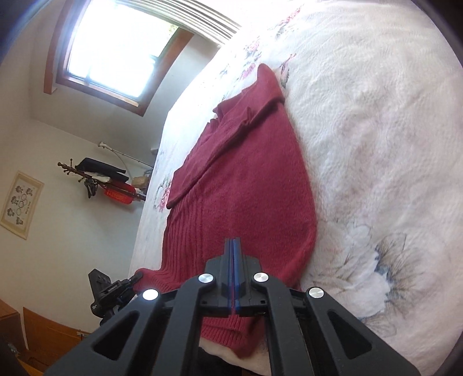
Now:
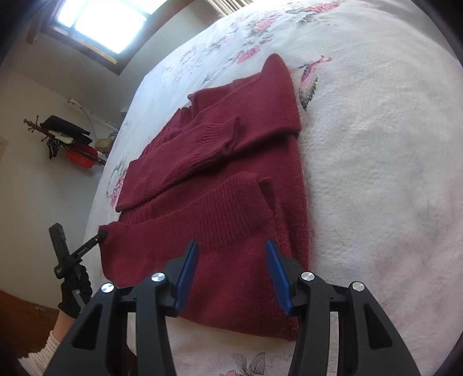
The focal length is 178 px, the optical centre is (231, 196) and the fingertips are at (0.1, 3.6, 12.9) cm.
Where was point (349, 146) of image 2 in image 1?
[309, 92]
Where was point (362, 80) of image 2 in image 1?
[314, 57]
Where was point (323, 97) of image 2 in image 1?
[293, 77]
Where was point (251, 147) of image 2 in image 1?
[258, 117]
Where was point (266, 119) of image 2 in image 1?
[264, 100]
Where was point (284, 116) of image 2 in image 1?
[272, 93]
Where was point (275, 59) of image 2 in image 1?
[262, 66]
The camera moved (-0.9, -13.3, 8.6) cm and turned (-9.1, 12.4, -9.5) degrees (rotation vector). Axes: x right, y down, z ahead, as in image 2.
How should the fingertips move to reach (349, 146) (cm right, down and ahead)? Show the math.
Match in image 1: (309, 92)
Lens distortion: too large to triangulate
Depth ≈ 13.4 cm
Right of the camera ≈ 11.0 cm
Down from the camera ≈ -4.7 cm
Offset = (right, down, depth) − fingertips = (11.0, -4.7, 13.4) − (0.1, 3.6, 12.9) = (10.9, -8.3, 0.5) cm
Between the fingers? no
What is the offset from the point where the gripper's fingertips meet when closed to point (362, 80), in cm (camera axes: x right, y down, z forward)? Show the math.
Match in image 1: (314, 57)
Lens distortion: significant, but it mostly cancels in the depth
With the camera's turn undone = (314, 57) rotated by (9.1, -12.4, 9.5) degrees = (303, 36)
Disparity in x = 303 − 362 = -59 px
Pixels from centre = 303 − 231 = 72 px
Depth = (focal length × move right − pixels from centre × move ahead) / disparity = (178 × (-0.9) − 72 × 8.6) / (-59) = (-160.2 − 619.2) / (-59) = -779.4 / (-59) = 13.2 cm
Right of the camera ≈ 15.5 cm
Down from the camera ≈ -13.9 cm
Offset = (right, down, depth) − fingertips = (15.5, -13.9, 13.2) − (0.1, 3.6, 12.9) = (15.4, -17.5, 0.3) cm
Between the fingers? no
